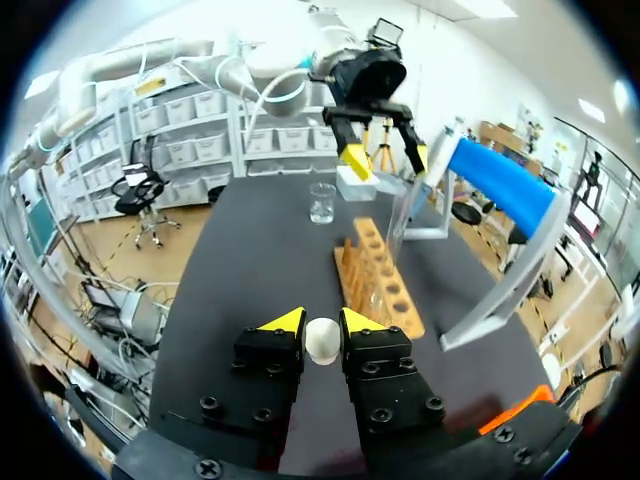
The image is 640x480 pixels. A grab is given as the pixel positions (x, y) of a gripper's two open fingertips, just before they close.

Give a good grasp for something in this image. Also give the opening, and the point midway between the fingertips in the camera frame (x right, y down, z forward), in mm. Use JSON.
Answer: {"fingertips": [[306, 199], [338, 200]], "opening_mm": 80, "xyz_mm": [-4, -81, 512]}

